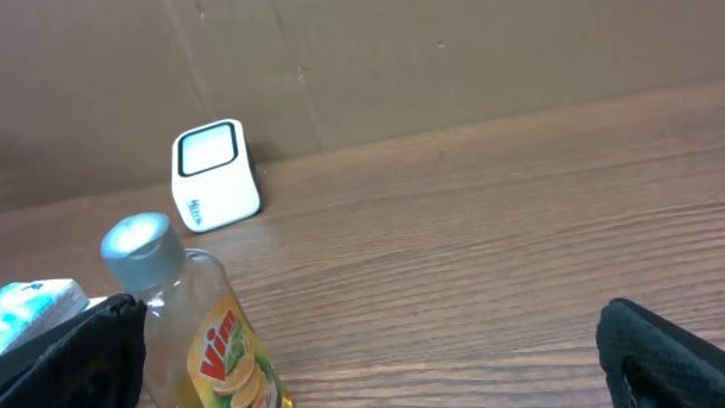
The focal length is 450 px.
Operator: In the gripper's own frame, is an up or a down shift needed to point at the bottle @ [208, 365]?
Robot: The gripper should go down.
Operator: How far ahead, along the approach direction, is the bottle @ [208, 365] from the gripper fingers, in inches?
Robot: Looks like 3.4 inches.
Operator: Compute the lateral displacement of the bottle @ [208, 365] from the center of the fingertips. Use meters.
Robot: Should be 0.086 meters left.
